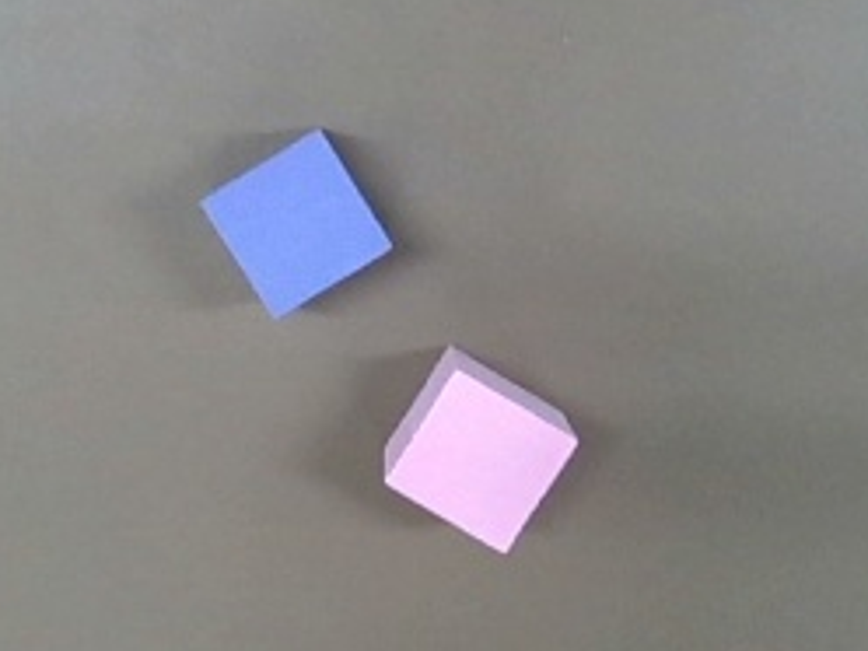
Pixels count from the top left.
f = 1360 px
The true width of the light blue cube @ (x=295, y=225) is fifty-eight millimetres.
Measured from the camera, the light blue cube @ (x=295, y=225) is five hundred eighty-one millimetres away.
